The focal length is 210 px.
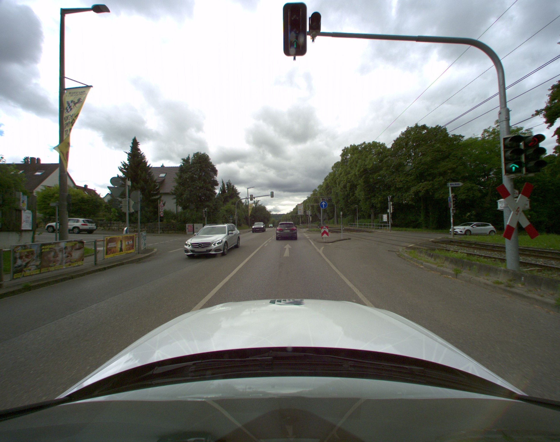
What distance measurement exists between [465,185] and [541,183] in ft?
57.7

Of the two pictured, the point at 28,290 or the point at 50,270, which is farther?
the point at 50,270

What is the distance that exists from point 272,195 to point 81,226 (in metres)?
23.0

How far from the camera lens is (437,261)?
263 inches

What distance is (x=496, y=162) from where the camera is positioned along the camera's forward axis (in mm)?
24062

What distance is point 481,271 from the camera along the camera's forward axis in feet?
17.2

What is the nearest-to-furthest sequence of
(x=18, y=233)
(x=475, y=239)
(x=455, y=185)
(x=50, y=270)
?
(x=50, y=270)
(x=18, y=233)
(x=475, y=239)
(x=455, y=185)

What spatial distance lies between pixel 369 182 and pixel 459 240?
1812 centimetres

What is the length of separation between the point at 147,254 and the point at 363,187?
3117cm

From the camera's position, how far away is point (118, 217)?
2691 cm

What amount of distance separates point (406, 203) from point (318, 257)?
28355mm

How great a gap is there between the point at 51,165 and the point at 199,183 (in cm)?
3720

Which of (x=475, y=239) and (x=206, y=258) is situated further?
(x=475, y=239)

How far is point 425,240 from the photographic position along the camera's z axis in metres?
14.4

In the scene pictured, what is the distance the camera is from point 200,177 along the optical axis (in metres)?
30.2

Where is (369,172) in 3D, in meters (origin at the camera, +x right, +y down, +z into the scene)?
(12.93, -7.04, 31.61)

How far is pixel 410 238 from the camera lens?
1652 cm

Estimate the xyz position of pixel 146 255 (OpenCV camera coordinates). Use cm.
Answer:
(-661, 172, 1010)

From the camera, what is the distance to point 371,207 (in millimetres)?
34443

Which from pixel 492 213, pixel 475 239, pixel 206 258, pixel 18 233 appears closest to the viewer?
pixel 206 258

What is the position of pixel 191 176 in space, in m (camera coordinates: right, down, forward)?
(-13.26, -6.09, 29.97)

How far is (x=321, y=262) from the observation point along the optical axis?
7.69 meters
